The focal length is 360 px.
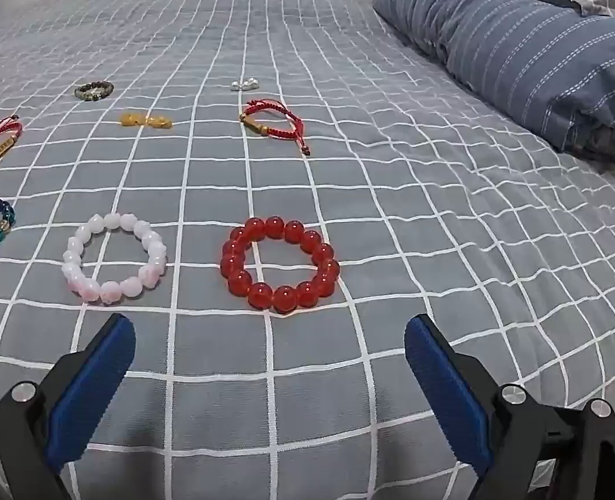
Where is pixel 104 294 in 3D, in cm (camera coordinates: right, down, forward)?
(-10.5, 2.5, 16.4)

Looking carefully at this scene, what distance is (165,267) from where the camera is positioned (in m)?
0.198

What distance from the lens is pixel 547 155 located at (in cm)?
37.5

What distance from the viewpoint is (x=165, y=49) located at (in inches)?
21.30

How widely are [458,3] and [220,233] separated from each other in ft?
2.286

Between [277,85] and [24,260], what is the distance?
36.7cm

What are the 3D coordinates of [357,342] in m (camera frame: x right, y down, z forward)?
(0.027, 0.049, 0.182)

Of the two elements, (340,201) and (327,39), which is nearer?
(340,201)

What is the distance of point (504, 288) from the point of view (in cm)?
22.6

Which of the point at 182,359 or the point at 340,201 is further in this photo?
the point at 340,201

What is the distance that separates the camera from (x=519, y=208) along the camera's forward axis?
11.81 inches

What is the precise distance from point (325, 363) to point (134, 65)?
1.747ft

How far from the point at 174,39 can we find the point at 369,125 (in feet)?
1.618

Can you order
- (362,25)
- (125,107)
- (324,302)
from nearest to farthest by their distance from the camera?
(324,302) → (125,107) → (362,25)

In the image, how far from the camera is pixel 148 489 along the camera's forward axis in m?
0.119

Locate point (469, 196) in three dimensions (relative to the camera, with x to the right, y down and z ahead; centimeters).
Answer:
(15.2, -4.7, 30.5)

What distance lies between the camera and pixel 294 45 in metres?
0.626

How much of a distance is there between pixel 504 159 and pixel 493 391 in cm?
36.3

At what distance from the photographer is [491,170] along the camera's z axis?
34.5 centimetres

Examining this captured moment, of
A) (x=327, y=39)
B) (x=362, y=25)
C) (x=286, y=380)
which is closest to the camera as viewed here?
(x=286, y=380)

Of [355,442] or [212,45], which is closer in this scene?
[355,442]

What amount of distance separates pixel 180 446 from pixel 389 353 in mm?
112

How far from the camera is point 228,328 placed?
17.8 centimetres
